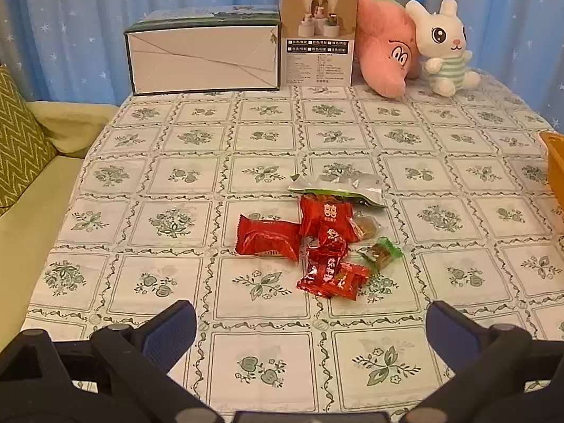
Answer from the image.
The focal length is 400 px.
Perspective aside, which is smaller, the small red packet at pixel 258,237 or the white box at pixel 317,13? small red packet
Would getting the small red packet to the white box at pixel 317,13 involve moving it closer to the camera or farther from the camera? farther
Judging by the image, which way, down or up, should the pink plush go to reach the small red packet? down
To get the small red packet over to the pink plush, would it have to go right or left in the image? right
